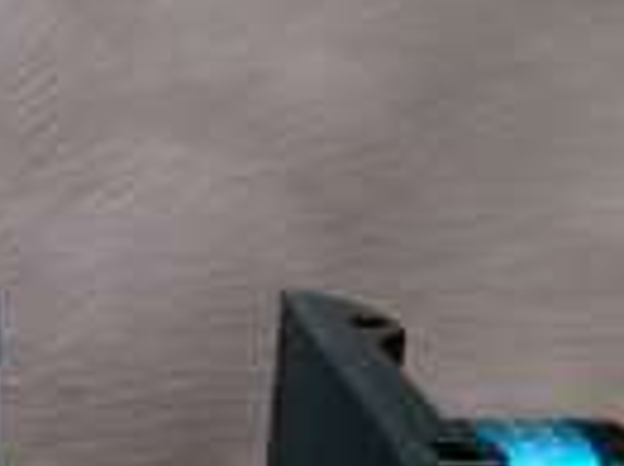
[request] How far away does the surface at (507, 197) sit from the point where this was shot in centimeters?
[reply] 20.3 centimetres
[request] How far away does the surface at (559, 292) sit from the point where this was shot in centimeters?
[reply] 19.1 centimetres
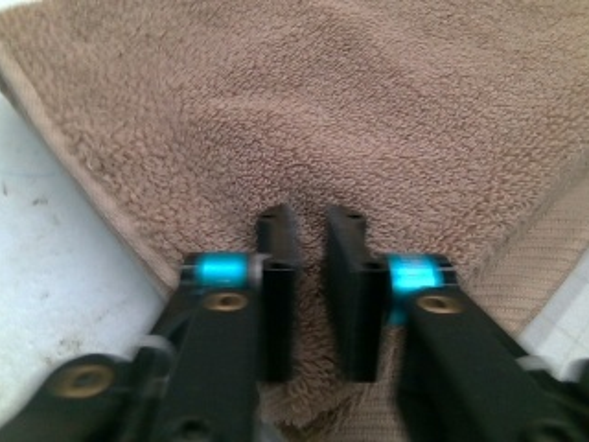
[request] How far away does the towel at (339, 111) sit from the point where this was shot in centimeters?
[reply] 14.0 centimetres
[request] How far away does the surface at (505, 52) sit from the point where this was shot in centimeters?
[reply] 17.0 centimetres
